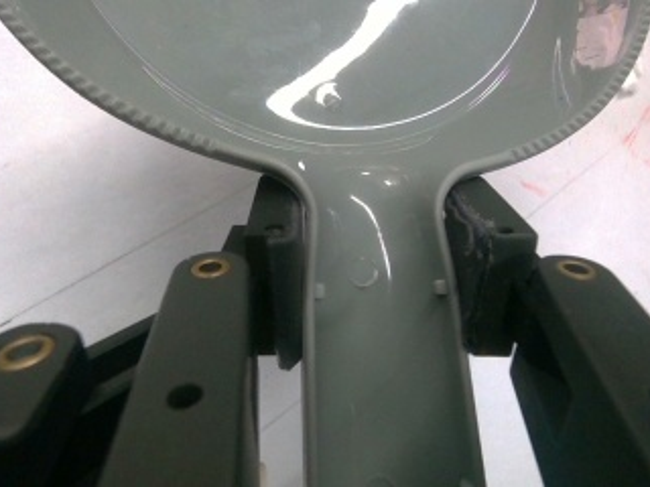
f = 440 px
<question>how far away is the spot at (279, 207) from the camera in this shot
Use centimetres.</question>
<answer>About 8.9 centimetres</answer>
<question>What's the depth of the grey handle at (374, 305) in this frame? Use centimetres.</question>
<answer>About 8.7 centimetres</answer>
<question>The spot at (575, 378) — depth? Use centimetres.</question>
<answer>About 5.9 centimetres</answer>
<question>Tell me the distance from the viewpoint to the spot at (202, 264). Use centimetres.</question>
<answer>About 7.8 centimetres</answer>
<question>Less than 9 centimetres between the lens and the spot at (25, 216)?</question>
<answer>No</answer>
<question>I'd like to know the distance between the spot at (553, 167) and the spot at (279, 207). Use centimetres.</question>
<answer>About 20.0 centimetres</answer>
